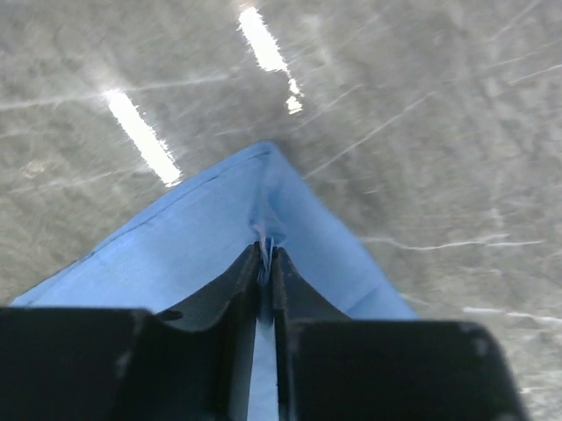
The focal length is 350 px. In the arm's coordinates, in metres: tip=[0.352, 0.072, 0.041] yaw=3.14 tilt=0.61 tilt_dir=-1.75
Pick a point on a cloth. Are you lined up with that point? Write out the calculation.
Cloth: pixel (250, 197)
Spot straight below the gripper: (262, 233)
Offset right in the picture ≈ -0.005 m
Offset up in the picture ≈ 0.018 m
Picture right, in the arm's axes = (cos(yaw), sin(yaw)) = (cos(3.14), sin(3.14)) = (-1.000, 0.002)
Picture up, in the arm's axes = (-sin(yaw), cos(yaw)) = (-0.002, -1.000)
Move = offset right · picture right + offset up · picture up = -0.005 · (-1.000, 0.002) + 0.018 · (-0.002, -1.000) = (0.005, -0.018) m
Goal = tip + move = (0.352, 0.072) + (0.005, -0.018) = (0.357, 0.054) m
Length of the move = √(0.005² + (-0.018)²) = 0.019 m
Lined up (within 0.02 m)? 0.019 < 0.02, so yes
